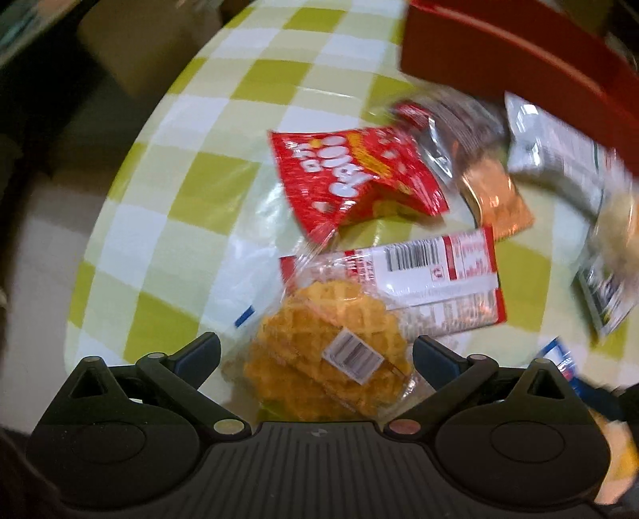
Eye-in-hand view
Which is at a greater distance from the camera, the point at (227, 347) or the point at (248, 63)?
point at (248, 63)
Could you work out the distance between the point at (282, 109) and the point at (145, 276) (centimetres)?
16.1
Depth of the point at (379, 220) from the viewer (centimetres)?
18.3
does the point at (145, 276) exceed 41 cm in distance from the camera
no
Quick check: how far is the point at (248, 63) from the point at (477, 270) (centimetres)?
25.5
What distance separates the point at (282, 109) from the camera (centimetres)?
20.4
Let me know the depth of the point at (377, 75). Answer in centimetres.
20.6
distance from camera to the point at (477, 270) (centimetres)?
16.2
